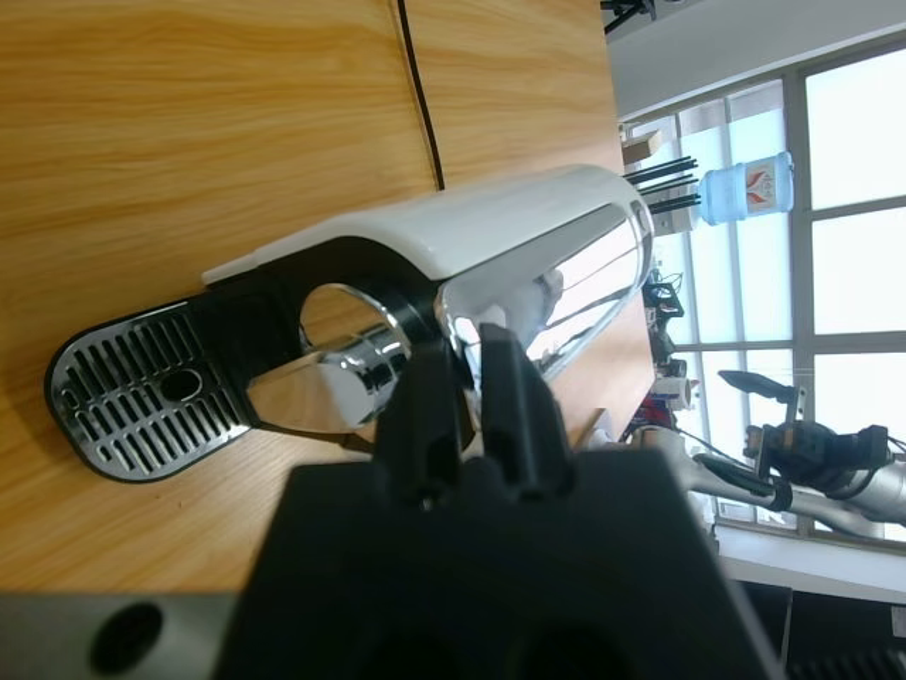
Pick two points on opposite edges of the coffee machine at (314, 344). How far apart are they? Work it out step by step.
Real size ≈ 31.4 cm
Endpoints: (61, 426), (652, 237)
Size in the image = √((652 − 61)² + (426 − 237)²) = 620 px
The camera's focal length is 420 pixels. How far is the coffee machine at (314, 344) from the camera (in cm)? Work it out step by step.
Distance = focal length × real size / size in the image = 420 × 31.4 / 620 = 21.3 cm
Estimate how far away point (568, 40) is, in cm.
66.7
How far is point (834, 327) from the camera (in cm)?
227.3
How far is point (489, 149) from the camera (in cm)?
49.9
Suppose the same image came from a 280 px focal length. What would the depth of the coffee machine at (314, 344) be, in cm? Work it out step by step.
Distance = focal length × real size / size in the image = 280 × 31.4 / 620 = 14.2 cm
